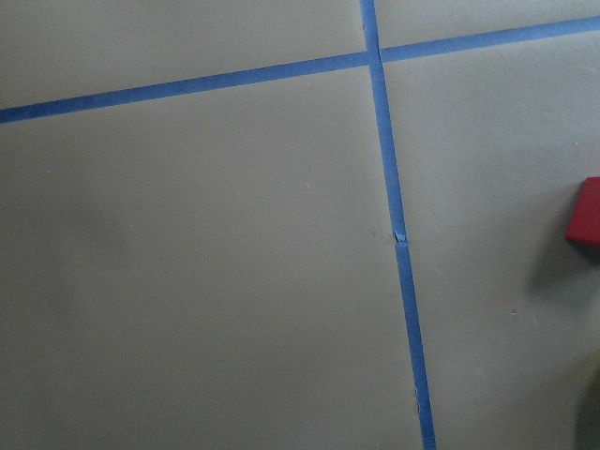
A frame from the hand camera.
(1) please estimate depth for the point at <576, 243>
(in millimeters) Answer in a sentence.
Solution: The estimated depth of the point at <576, 243> from the camera is 327 mm.
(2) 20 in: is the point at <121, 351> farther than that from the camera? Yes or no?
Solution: no
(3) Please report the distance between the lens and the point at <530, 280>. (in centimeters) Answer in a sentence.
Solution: The z-distance from the camera to the point at <530, 280> is 32.9 cm.
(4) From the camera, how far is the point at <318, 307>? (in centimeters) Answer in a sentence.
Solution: From the viewpoint of this photo, the point at <318, 307> is 32.9 cm away.
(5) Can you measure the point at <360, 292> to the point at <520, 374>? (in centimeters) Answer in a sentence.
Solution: The distance of the point at <360, 292> from the point at <520, 374> is about 14.0 cm.
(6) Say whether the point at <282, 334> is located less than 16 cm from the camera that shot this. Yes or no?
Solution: no
